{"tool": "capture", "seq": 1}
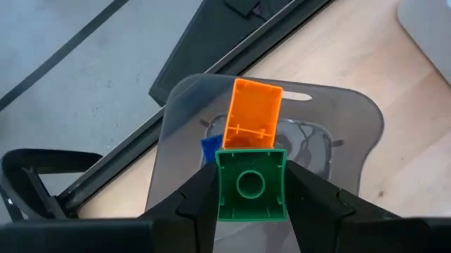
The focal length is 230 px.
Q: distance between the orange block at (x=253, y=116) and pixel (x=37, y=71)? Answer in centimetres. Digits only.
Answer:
168.6
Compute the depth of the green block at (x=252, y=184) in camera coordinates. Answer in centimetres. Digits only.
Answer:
9.9
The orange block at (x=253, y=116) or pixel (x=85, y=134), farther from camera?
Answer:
pixel (x=85, y=134)
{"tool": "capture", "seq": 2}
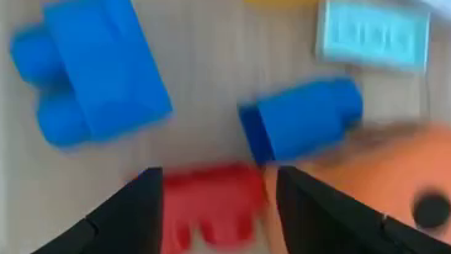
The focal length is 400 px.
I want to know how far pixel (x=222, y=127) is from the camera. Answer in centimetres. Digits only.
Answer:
22.4
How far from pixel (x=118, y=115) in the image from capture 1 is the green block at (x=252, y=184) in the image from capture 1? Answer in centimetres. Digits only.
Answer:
119.6
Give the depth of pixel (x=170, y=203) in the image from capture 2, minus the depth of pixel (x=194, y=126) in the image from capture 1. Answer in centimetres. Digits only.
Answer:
-3.8
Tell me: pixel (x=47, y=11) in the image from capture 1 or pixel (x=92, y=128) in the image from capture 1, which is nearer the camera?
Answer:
pixel (x=92, y=128) in the image from capture 1
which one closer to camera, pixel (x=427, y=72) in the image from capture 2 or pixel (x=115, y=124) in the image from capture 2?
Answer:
pixel (x=115, y=124) in the image from capture 2
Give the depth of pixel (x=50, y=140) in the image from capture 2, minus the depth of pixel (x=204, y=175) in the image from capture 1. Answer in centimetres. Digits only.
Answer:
8.8
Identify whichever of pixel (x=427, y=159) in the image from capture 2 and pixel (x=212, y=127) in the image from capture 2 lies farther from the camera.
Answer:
pixel (x=212, y=127) in the image from capture 2
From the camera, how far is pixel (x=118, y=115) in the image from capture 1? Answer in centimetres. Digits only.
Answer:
115.1
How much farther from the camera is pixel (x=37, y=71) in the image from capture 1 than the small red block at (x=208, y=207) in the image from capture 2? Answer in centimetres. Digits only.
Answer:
113.4
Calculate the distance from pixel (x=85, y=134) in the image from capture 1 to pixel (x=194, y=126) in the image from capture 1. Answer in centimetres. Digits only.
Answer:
119.6
